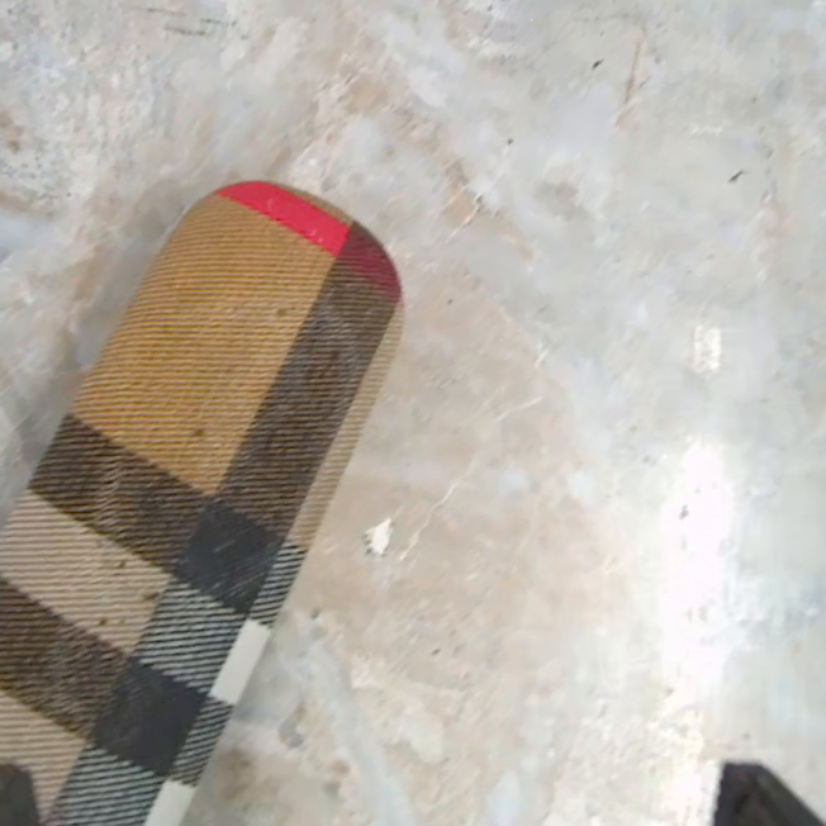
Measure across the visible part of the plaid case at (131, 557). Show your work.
Physical size ≈ 6.0 cm
Opposite edges: (18, 502), (273, 626)
Apparent size = √((273 - 18)² + (626 - 502)²) = 284 px
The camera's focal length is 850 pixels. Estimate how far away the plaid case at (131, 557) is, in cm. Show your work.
Distance = focal length × physical size / apparent size = 850 × 6.0 / 284 = 18.0 cm
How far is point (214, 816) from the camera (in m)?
0.201
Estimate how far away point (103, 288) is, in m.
0.224
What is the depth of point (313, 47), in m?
0.242
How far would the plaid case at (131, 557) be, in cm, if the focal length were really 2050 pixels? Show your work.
Distance = focal length × physical size / apparent size = 2050 × 6.0 / 284 = 43.3 cm
